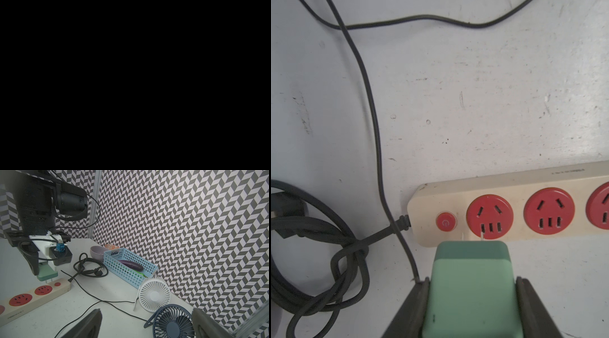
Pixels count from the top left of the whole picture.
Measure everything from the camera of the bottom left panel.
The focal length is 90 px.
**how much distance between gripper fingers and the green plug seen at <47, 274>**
33.8 centimeters

